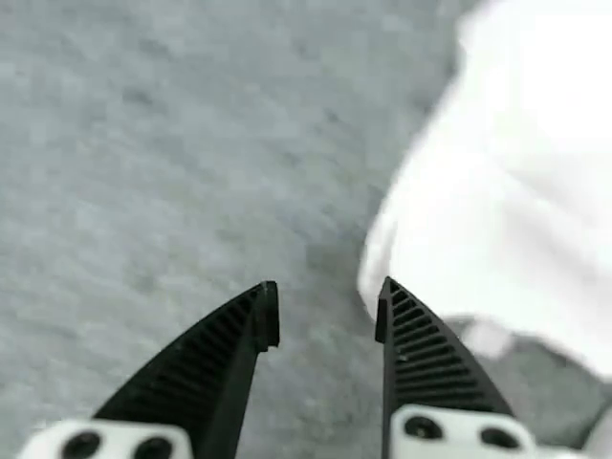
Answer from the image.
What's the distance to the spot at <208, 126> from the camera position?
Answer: 13.2 centimeters
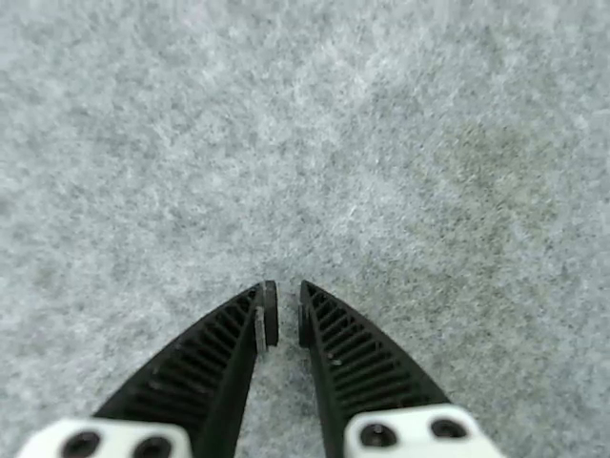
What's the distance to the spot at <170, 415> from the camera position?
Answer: 7.7 centimeters
